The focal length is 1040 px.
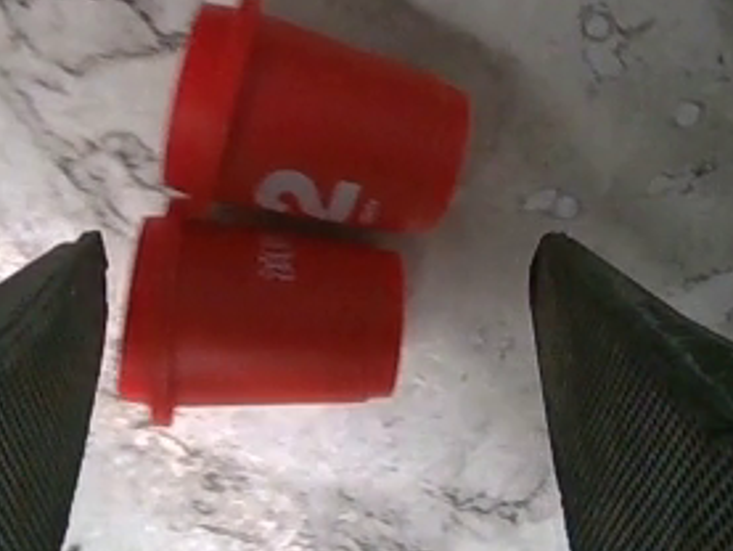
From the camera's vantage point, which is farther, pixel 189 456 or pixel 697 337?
pixel 189 456

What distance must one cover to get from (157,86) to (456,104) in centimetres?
5.6

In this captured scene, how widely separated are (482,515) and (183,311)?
0.233ft

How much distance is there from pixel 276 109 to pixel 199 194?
0.017 metres

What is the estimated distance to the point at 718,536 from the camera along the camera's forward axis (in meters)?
0.086

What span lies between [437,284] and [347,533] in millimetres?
49

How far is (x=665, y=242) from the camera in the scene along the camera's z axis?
17.7 cm

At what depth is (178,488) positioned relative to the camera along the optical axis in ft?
0.647

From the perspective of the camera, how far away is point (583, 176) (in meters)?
0.176

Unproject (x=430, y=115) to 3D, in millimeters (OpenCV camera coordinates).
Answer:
(9, -24, 155)

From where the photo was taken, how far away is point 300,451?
0.633 ft

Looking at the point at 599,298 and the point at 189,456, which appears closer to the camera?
the point at 599,298

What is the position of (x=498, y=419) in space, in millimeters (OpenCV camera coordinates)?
(23, 25, 188)

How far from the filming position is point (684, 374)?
0.098m

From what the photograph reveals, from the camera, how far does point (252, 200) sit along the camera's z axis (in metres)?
0.156

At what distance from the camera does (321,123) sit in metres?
0.150

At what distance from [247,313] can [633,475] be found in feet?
0.226

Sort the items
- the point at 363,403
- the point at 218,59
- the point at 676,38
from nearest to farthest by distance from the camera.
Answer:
the point at 218,59, the point at 676,38, the point at 363,403

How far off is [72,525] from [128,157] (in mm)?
71

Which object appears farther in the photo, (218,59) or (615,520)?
(218,59)

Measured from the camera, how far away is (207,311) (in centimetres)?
15.6

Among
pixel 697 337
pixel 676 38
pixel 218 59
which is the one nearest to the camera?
pixel 697 337

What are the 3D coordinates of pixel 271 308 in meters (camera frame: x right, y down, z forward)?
(-0.014, 0.005, 0.159)
